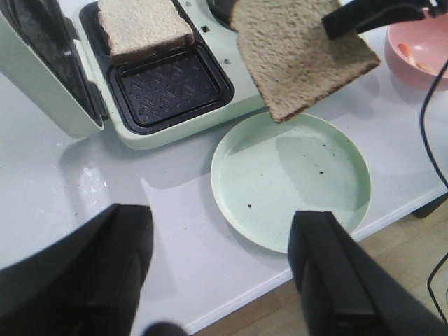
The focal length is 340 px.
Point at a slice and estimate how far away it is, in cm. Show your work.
Location: (143, 28)
Edges: (107, 33), (177, 12)
Size in pixels = √((177 − 107)² + (33 − 12)²) = 73 px
True size ≈ 9.7 cm
Depth = focal length × true size ÷ size in pixels = 340 × 9.7 ÷ 73 = 45.2 cm
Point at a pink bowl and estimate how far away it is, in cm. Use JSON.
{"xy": [425, 38], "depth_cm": 52.0}
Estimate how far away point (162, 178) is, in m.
0.42
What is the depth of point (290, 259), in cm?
11.4
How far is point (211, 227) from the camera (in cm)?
39.4
